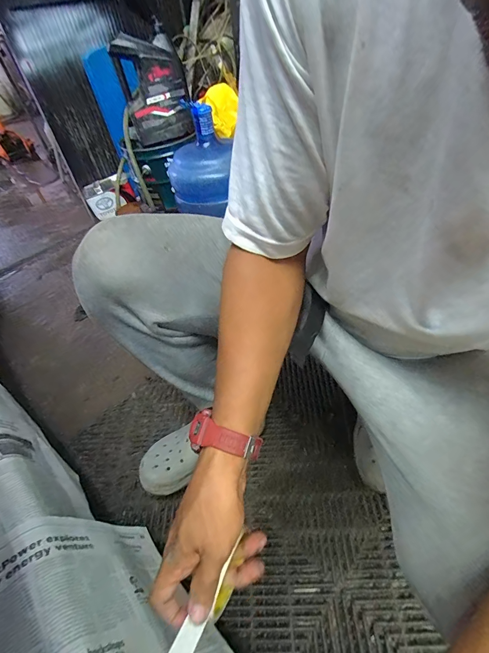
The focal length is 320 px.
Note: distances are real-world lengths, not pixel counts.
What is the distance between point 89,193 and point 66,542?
120.0 centimetres

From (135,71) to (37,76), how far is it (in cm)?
44.6

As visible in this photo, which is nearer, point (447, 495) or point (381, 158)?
point (381, 158)

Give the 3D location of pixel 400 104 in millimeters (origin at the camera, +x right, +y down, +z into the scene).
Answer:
(94, -133, 195)

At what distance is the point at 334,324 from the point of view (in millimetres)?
399

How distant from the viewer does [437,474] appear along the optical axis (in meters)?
0.29

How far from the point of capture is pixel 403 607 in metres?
0.50

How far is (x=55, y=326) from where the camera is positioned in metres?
1.10

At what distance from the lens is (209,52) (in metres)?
1.33

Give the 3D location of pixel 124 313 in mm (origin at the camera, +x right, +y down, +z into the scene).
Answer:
(-147, -16, 396)

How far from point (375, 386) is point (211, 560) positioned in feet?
0.77

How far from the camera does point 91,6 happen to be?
1.23 m

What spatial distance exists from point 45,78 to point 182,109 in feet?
1.90

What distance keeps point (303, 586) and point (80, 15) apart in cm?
185.3

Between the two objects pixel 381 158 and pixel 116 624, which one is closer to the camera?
pixel 381 158

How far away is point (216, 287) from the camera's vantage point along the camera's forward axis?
41.5 centimetres

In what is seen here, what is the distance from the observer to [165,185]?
3.769 ft

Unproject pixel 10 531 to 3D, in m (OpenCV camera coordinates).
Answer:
(-0.282, 0.247, 0.390)

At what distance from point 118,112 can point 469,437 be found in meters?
1.70

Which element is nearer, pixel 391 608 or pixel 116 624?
pixel 116 624

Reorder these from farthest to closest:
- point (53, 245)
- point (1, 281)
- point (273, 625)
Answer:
point (53, 245)
point (1, 281)
point (273, 625)

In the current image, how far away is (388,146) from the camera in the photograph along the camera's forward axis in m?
0.21

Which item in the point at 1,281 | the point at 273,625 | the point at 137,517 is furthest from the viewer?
the point at 1,281
